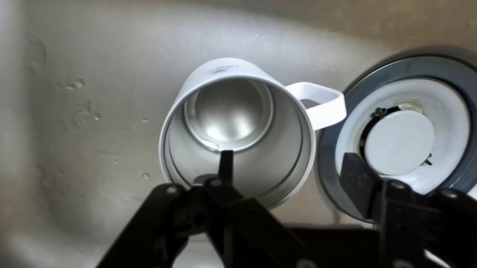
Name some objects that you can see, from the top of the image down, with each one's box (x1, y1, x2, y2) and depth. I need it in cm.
sink drain strainer: [317, 56, 477, 220], 28.2 cm
white metal mug: [159, 58, 346, 208], 23.7 cm

